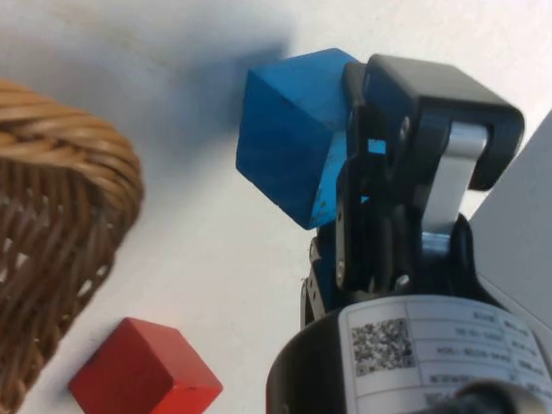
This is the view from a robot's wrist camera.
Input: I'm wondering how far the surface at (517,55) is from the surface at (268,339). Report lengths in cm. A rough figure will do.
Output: Looks like 28 cm.
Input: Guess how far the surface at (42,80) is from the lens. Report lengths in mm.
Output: Somewhere near 199 mm.
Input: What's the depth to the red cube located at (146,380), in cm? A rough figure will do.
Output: That's 29 cm.
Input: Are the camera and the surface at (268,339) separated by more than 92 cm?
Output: No.
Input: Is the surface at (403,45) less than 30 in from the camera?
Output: Yes.
